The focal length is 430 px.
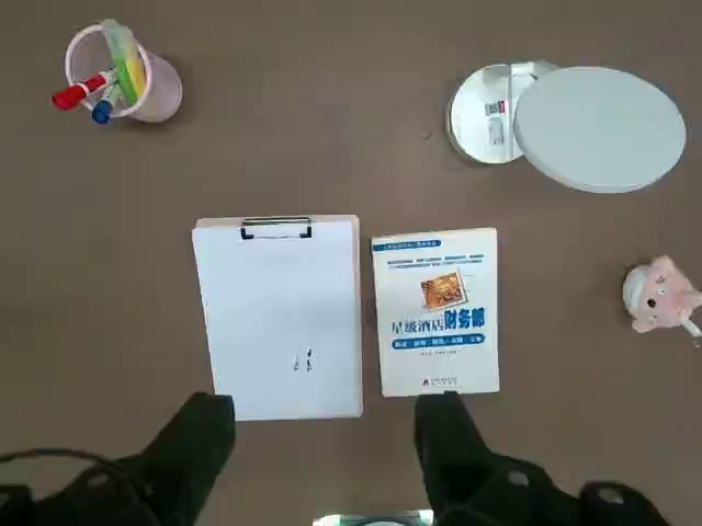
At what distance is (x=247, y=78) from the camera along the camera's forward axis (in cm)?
53.6

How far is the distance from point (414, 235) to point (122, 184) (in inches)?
15.65

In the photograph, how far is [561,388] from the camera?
2.107 feet

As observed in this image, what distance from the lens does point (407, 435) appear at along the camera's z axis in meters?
0.659

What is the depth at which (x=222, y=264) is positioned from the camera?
58.5 centimetres

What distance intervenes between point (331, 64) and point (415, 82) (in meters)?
0.108

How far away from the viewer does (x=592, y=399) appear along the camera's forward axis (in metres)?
0.647

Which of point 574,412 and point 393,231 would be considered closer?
point 393,231

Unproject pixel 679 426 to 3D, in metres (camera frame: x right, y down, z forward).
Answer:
(0.510, 0.250, 0.660)

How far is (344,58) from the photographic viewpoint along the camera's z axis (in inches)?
20.94

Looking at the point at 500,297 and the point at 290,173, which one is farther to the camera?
the point at 500,297

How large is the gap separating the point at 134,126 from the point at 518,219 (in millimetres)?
526

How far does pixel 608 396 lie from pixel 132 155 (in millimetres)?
771

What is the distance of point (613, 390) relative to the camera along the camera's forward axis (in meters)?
0.644

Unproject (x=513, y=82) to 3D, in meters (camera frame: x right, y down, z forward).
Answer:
(0.192, -0.223, 0.508)

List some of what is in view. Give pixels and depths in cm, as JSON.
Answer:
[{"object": "white foldable desk lamp", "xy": [548, 121], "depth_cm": 32.7}, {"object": "white clipboard", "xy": [280, 316], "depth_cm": 60.5}]

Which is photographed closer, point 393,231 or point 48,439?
point 393,231

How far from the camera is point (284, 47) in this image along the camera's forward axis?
529mm
